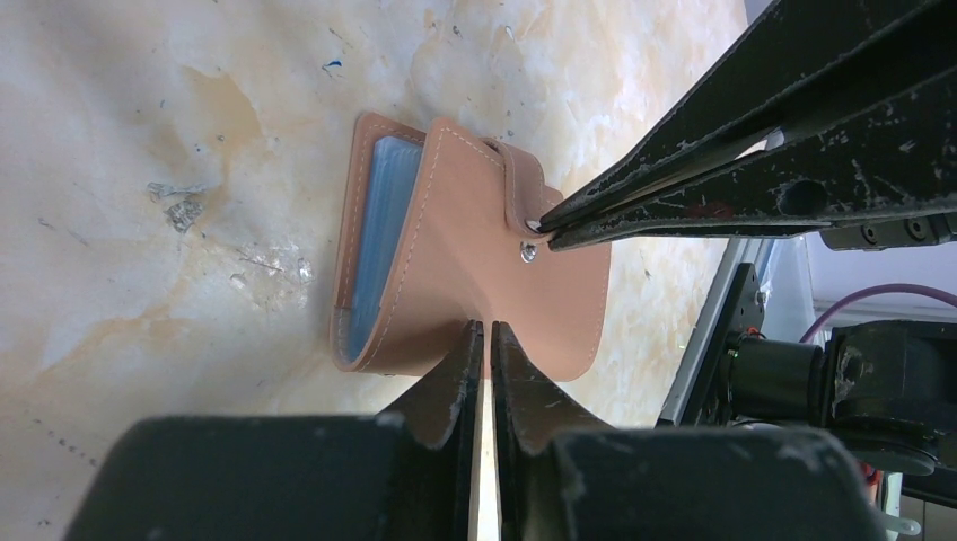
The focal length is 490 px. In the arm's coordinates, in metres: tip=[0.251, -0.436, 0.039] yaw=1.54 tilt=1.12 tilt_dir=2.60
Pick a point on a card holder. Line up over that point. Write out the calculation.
Card holder: pixel (459, 278)
Where the gripper would land: (431, 328)
Gap right in the picture ≈ -0.009 m, after correcting for the viewing angle (in raw pixels, the point is right of the landing spot)
Gap up in the picture ≈ 0.016 m
Picture right, in the arm's axes = (cos(yaw), sin(yaw)) = (cos(1.54), sin(1.54)) = (0.031, 1.000)
Picture up, in the arm's axes = (-sin(yaw), cos(yaw)) = (-1.000, 0.031)
Move = gap right × picture right + gap up × picture up = -0.009 × (0.031, 1.000) + 0.016 × (-1.000, 0.031) = (-0.016, -0.009) m
New position = tip + move = (0.251, -0.436) + (-0.016, -0.009) = (0.235, -0.445) m
Length of the move = √((-0.016)² + (-0.009)²) = 0.018 m
Lined up before moving (within 0.02 m)? 0.018 < 0.02, so yes
